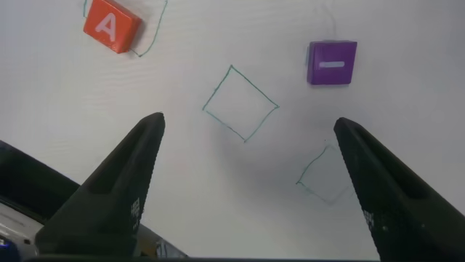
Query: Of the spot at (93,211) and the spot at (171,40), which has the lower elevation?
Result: It's the spot at (171,40).
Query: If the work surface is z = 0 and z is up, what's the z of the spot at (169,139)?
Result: It's 0.00 m up.
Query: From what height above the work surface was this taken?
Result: The camera is at 0.19 m.
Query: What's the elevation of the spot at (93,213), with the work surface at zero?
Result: Its height is 0.15 m.
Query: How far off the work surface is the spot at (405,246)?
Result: It's 0.14 m up.
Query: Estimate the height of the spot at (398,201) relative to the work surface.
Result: It's 0.13 m up.
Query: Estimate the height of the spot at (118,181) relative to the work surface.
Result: It's 0.13 m up.
